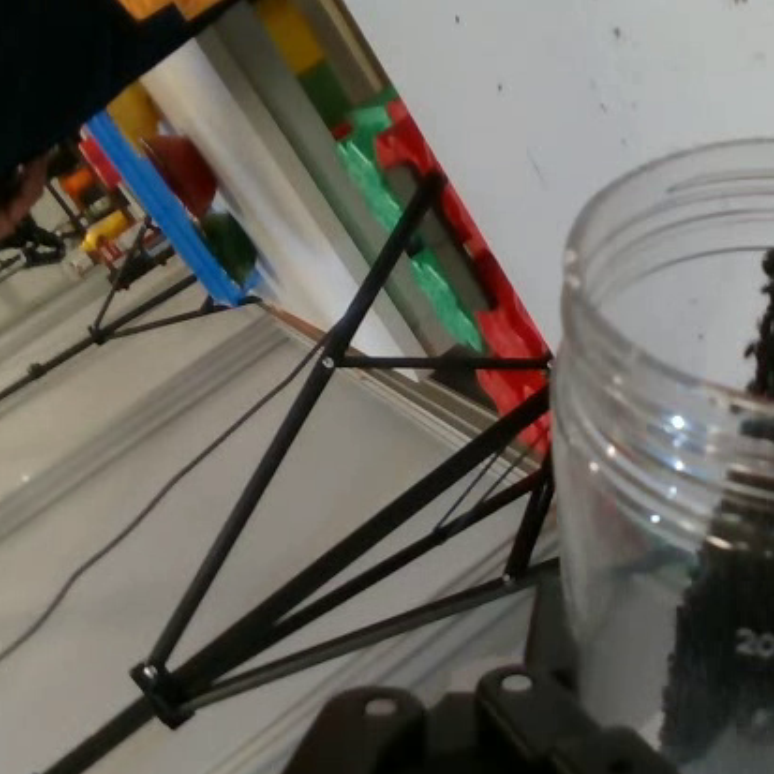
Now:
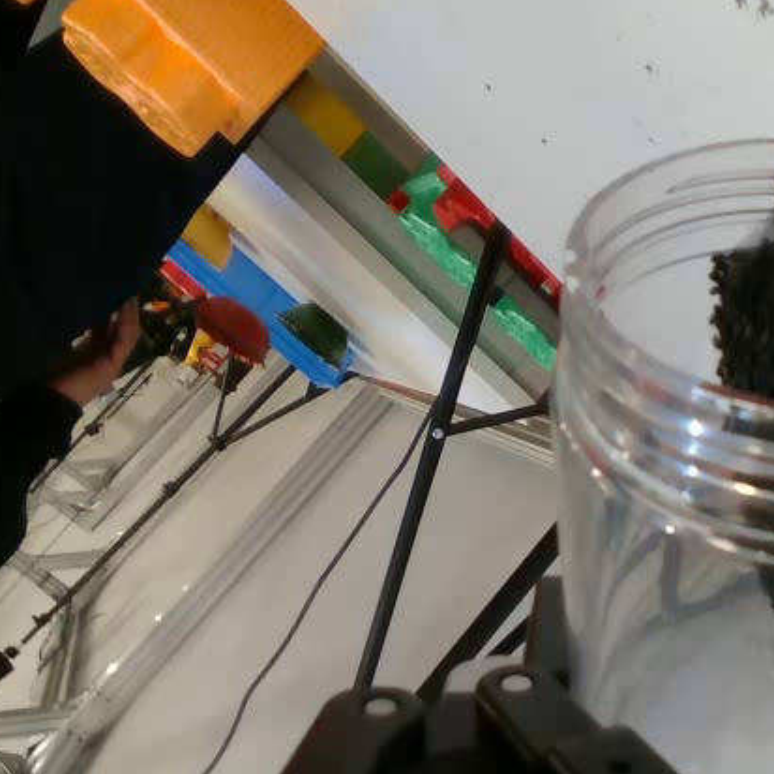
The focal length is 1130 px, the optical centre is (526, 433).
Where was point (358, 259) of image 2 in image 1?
[287, 176]
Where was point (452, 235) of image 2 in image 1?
[387, 173]
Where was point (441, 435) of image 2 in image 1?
[331, 365]
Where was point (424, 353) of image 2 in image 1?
[332, 289]
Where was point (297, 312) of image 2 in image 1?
[211, 219]
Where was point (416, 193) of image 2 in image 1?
[361, 124]
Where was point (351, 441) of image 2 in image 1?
[236, 366]
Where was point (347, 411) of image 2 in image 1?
[239, 336]
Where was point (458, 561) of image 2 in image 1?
[318, 504]
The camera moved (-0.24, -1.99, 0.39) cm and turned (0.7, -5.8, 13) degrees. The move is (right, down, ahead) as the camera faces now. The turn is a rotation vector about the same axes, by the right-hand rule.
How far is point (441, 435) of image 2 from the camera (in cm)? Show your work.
Match in image 1: (331, 365)
Lens distortion: small
Corrected for the turn = (331, 365) rotated by (-0.7, 5.8, -13) degrees = (438, 412)
Shift in y = 412 - 435 = -23 px
Pixels from centre = 412 - 433 = -21 px
Depth = (focal length × move down - pixels from centre × move ahead) / shift = (1130 × (-1.99) - (-21) × 0.39) / (-23) = (-2248.7 - (-8.19)) / (-23) = -2240.51 / (-23) = 97.4 cm
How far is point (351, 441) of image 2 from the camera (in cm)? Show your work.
Match in image 1: (236, 366)
Lens distortion: small
Corrected for the turn = (236, 366) rotated by (-0.7, 5.8, -13) degrees = (349, 434)
Shift in y = 434 - 441 = -7 px, too small to triangulate
Depth ≈ 317.4 cm
